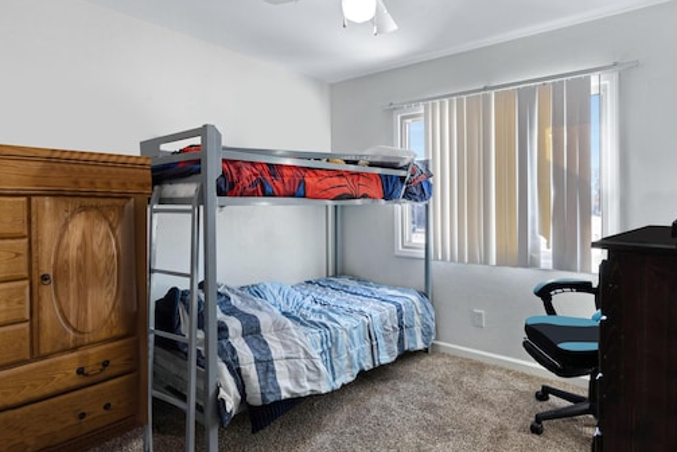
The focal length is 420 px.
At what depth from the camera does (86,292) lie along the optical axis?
1.59 meters

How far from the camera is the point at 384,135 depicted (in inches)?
136

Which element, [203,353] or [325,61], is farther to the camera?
[325,61]

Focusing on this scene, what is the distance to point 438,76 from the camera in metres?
3.13

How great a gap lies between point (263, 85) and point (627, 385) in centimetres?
310

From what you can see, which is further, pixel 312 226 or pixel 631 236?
pixel 312 226

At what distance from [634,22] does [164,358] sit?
325 cm

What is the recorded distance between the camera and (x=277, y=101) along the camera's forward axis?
11.2ft

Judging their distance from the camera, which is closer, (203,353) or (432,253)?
(203,353)

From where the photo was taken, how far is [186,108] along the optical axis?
282 cm

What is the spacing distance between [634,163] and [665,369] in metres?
1.98

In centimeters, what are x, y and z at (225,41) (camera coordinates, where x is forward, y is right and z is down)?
(289, -78, -129)

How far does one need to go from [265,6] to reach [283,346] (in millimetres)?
1901

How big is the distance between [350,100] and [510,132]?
152 centimetres

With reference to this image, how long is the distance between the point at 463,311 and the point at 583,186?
1.25 metres

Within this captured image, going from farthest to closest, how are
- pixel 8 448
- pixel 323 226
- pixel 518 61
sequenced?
pixel 323 226 → pixel 518 61 → pixel 8 448

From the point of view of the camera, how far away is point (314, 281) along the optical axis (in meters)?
3.61

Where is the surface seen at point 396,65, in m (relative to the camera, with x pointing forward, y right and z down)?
(3.33, 0.48, -1.32)

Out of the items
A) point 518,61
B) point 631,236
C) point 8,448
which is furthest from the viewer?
point 518,61

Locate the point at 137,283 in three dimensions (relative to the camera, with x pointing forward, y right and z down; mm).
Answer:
(1706, -780, 220)

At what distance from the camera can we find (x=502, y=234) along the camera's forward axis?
285 cm

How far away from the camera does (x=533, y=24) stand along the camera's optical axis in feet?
8.30

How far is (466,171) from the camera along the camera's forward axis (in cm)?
299
